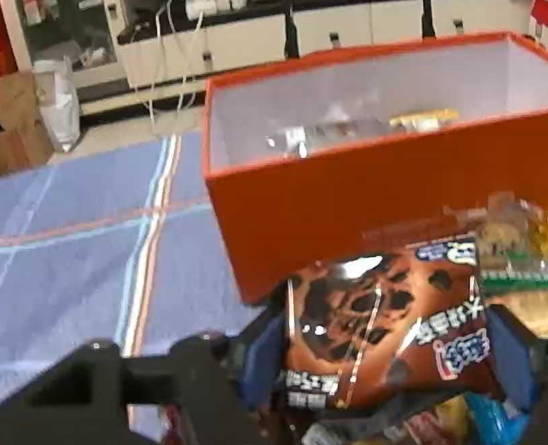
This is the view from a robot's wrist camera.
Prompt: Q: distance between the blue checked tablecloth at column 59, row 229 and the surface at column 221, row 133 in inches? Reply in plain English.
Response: About 7.6 inches, straight-line.

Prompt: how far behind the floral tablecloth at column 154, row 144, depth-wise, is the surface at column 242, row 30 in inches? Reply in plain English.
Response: There isn't a floral tablecloth in this view.

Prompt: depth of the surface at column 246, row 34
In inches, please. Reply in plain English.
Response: It's roughly 58.6 inches from the lens.

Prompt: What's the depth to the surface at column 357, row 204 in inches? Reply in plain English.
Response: Roughly 11.9 inches from the viewpoint.

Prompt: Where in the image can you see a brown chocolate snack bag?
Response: column 378, row 323

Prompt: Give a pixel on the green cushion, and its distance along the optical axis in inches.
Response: I can't answer that: there isn't a green cushion in the photo.

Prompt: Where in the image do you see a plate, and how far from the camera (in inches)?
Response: No plate in view, so I can't say.

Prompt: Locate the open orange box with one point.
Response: column 410, row 174

